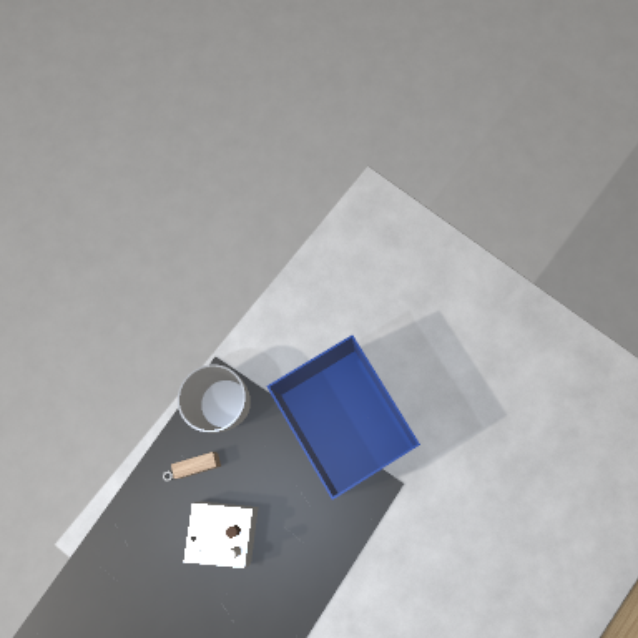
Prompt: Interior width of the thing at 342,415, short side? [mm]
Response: 128

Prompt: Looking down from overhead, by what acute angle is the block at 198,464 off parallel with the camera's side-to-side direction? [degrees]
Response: 15

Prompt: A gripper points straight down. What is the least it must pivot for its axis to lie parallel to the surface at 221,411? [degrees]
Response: 90

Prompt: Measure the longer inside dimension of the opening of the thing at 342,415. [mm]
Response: 166

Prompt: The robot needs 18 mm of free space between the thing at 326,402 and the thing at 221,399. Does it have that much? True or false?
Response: True

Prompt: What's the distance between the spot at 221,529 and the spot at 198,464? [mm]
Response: 97

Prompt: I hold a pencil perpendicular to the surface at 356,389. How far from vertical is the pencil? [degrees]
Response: 0

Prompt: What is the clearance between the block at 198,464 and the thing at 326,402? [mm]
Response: 118

